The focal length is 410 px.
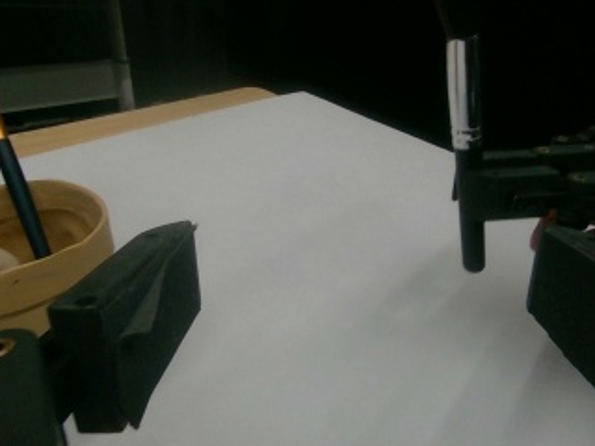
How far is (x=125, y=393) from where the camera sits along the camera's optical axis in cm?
6.5

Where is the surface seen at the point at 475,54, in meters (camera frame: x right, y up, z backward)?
(0.068, 0.064, -0.149)

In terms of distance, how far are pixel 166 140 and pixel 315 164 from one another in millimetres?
157

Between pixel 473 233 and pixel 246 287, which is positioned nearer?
pixel 473 233

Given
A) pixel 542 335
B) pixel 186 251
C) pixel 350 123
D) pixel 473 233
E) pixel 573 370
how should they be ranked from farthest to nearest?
1. pixel 350 123
2. pixel 542 335
3. pixel 573 370
4. pixel 473 233
5. pixel 186 251

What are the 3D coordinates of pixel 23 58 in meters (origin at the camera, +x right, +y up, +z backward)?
(-0.939, 0.566, -1.449)

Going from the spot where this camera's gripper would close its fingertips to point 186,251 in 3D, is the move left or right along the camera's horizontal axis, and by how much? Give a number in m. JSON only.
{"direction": "left", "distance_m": 0.040}

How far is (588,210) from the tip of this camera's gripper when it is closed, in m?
0.118

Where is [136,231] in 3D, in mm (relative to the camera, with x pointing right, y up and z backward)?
(-118, -6, -306)

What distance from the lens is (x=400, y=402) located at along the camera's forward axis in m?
0.211

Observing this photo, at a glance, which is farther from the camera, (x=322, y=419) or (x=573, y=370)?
(x=573, y=370)

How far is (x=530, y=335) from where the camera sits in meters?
0.256

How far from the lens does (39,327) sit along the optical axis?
17.6 cm

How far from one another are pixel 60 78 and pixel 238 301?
1.652 m

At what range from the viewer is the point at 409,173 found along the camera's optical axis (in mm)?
430

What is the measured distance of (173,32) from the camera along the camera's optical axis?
6.647 ft

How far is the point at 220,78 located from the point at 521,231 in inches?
89.40

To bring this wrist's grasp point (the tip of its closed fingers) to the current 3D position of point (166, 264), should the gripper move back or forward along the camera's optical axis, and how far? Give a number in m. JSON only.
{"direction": "back", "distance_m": 0.038}

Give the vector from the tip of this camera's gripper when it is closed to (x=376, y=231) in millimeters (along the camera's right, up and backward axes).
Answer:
(49, 1, -223)

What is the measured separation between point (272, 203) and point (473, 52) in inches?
9.06

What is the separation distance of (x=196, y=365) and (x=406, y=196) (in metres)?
0.255

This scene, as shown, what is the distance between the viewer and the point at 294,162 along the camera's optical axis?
0.423 meters

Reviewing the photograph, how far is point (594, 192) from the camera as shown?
161mm

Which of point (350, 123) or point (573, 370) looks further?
point (350, 123)

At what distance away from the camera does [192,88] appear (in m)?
2.236

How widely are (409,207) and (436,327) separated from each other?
145 millimetres

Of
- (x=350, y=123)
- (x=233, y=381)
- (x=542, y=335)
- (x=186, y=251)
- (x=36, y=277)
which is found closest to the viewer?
(x=186, y=251)
